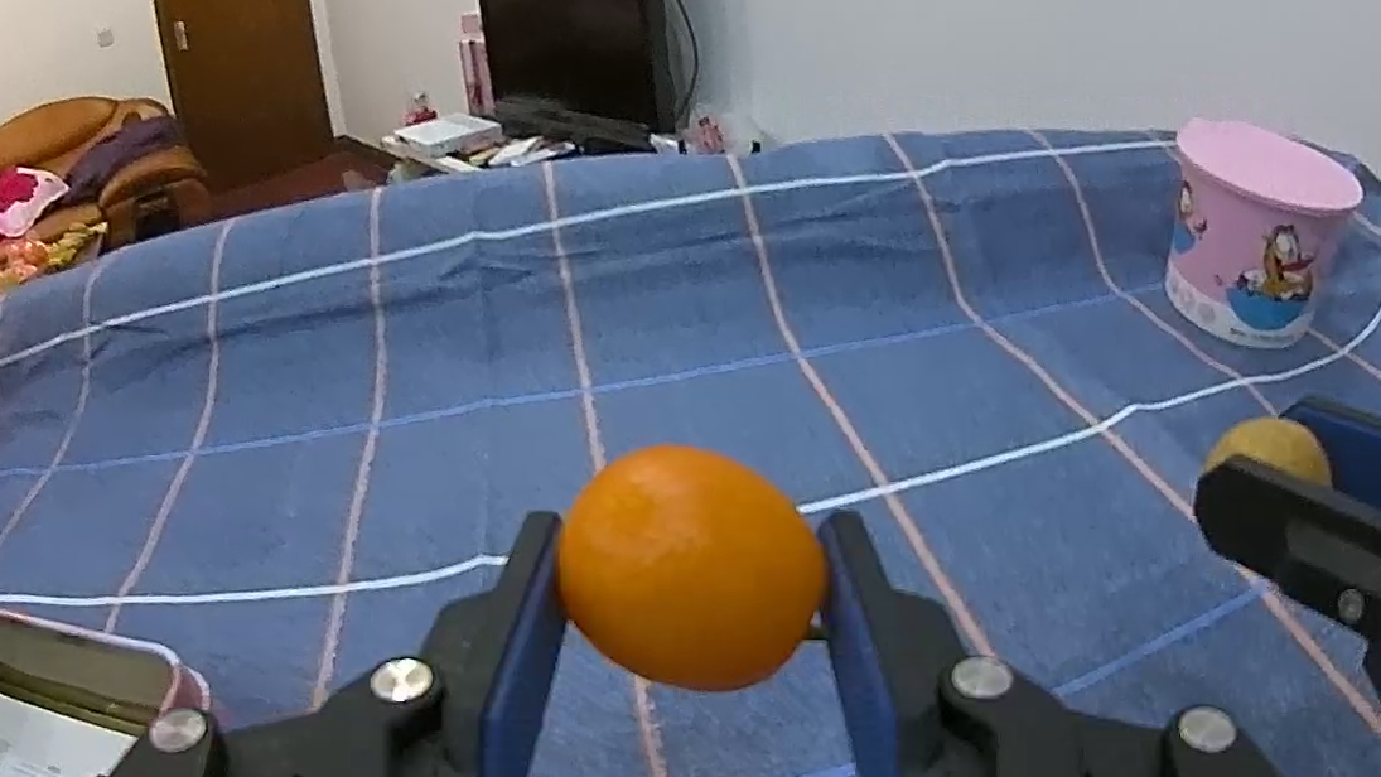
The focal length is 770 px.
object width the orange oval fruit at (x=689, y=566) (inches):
1.5
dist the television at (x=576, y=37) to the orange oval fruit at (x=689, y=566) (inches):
69.1
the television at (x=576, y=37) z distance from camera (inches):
65.8
